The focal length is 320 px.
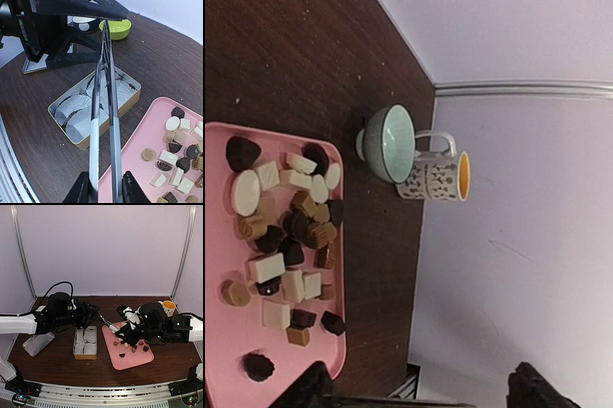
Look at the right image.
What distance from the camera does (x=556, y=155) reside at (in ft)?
2.299

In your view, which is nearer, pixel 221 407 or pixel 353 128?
pixel 221 407

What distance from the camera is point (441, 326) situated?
72.1cm

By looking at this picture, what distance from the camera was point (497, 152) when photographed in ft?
2.469

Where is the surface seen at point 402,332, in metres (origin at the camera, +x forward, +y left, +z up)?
(0.638, 0.015, -0.268)

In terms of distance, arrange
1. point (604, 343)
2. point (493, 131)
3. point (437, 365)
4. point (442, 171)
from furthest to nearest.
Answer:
point (493, 131) > point (437, 365) > point (604, 343) > point (442, 171)

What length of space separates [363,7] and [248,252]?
392 mm

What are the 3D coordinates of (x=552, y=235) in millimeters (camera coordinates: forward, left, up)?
(674, -320, -70)

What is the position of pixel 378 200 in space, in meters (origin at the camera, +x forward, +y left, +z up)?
(0.523, 0.050, 0.006)

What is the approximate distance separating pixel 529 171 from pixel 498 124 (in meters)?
0.142

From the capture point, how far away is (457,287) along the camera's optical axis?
727mm

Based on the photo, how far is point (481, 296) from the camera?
70.4cm

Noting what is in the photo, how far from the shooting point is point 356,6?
0.418 meters

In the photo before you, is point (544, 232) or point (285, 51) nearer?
point (285, 51)

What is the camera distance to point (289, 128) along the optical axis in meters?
0.323

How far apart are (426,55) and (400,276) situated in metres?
0.476

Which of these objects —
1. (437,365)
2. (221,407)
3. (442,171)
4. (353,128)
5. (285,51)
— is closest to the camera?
(221,407)

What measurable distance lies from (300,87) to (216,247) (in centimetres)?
19.4

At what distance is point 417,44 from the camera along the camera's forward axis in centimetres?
62.6

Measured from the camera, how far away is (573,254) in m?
0.649

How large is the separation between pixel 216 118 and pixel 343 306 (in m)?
0.280

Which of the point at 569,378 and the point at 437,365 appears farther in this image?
the point at 437,365

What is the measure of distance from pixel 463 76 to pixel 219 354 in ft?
2.439
